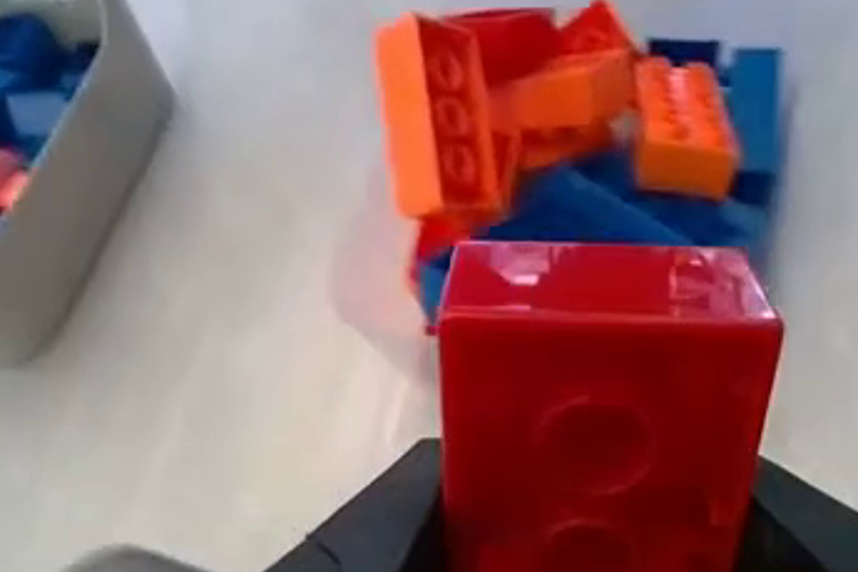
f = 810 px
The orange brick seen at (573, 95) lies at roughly 28.9 centimetres from the camera.
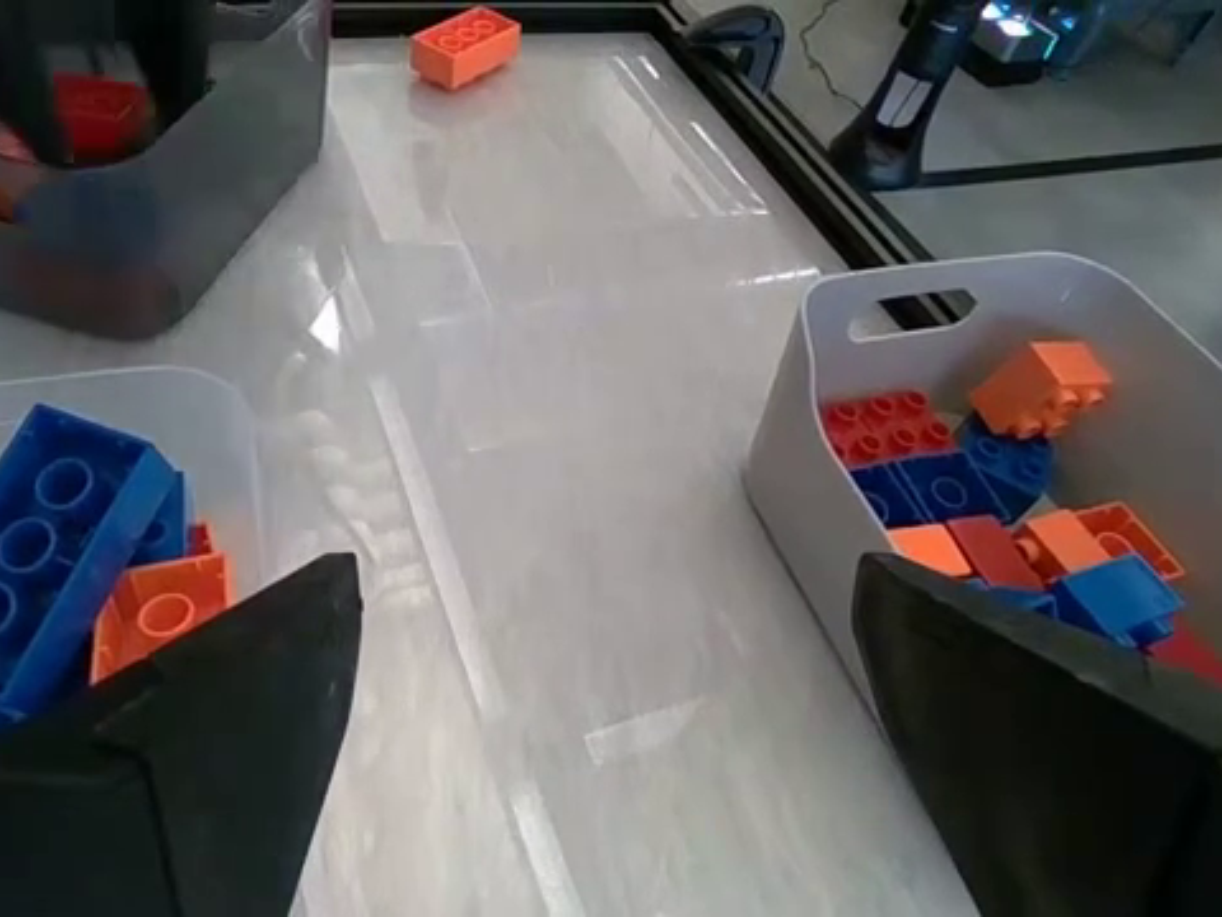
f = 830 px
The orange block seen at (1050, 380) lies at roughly 29.4 centimetres from the camera.
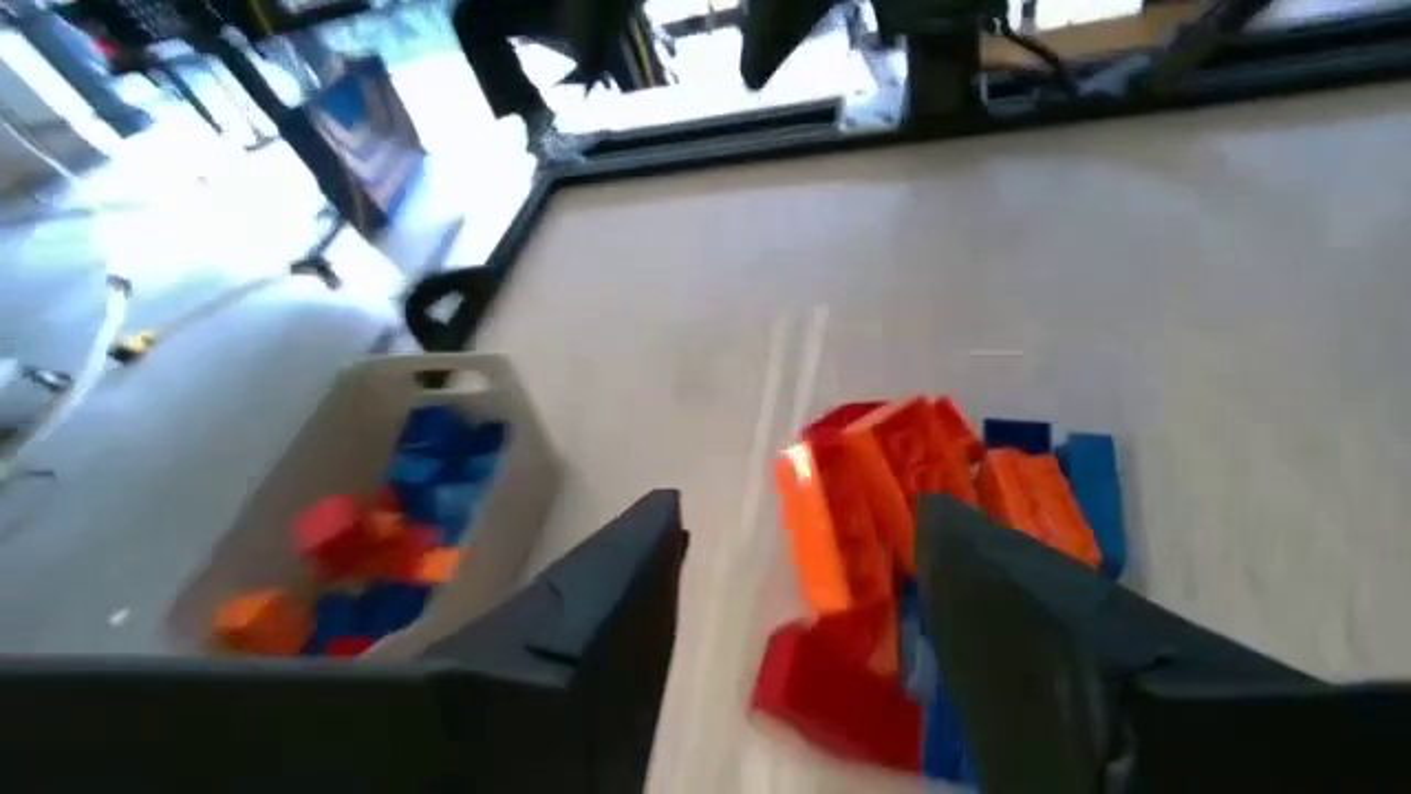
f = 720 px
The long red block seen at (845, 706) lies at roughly 24.6 centimetres from the camera.
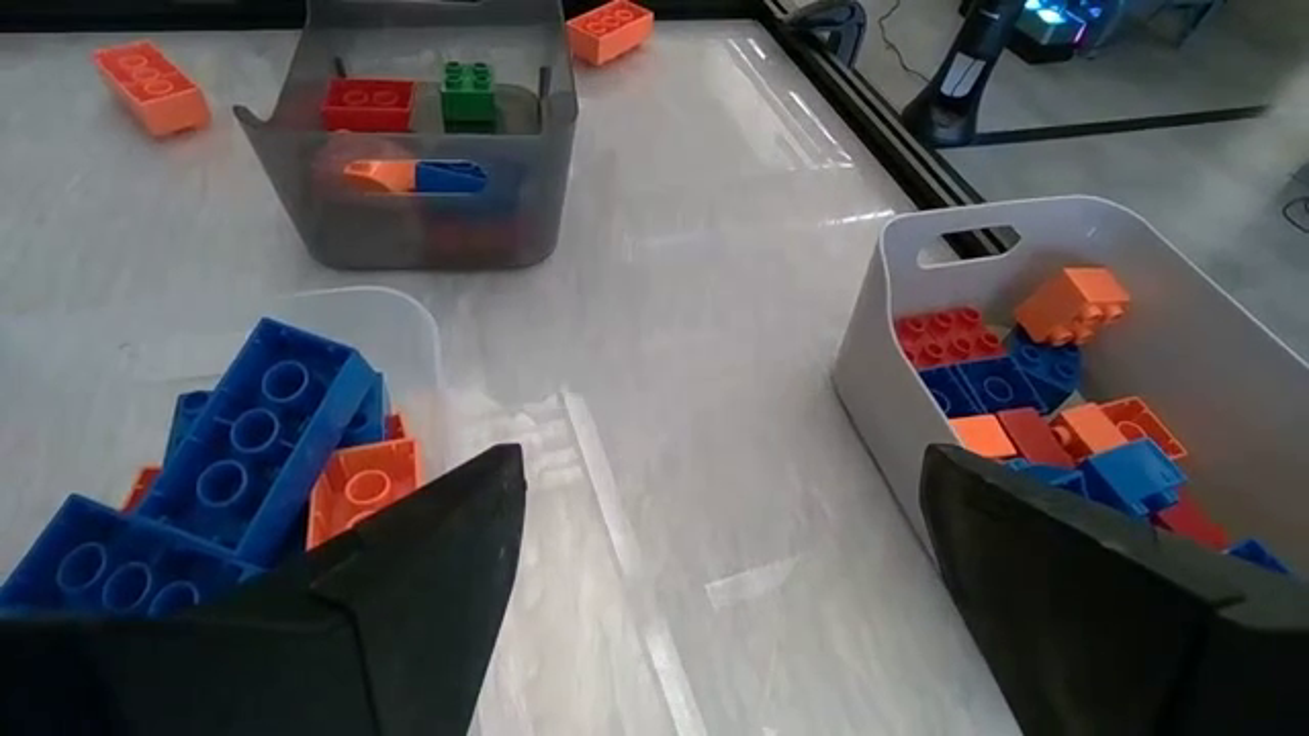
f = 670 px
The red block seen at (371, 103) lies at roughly 36.6 centimetres from the camera.
